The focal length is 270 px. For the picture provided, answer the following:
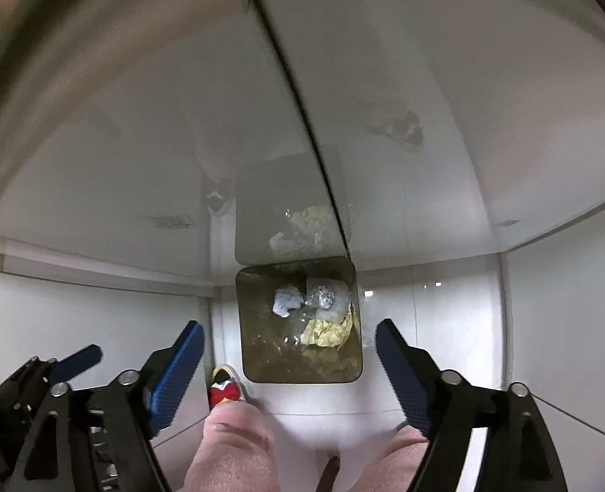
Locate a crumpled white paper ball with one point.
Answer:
(285,302)

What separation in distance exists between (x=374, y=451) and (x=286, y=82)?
2.831ft

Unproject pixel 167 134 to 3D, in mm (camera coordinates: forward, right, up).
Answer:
(94, -56, 47)

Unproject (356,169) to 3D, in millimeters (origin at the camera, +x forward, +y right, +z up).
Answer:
(146, 31, 44)

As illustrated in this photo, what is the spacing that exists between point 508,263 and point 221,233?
0.710 m

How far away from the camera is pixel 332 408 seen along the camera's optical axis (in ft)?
2.136

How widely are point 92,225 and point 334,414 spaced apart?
74.1 centimetres

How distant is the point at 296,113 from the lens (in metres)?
0.095

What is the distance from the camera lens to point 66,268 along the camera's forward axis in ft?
1.030

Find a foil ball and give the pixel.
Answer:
[323, 296]

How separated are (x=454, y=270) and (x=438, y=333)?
178mm

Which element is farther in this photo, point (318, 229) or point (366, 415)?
point (366, 415)

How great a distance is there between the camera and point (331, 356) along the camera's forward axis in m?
0.382

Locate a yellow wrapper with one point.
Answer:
[328, 330]

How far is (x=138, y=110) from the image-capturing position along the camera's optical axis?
2.95 inches

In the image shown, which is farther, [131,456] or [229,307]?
[229,307]

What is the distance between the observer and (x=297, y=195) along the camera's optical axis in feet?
0.574

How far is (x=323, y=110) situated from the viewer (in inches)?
3.74

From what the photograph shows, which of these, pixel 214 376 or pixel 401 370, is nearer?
pixel 401 370

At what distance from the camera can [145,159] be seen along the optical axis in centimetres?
10.7
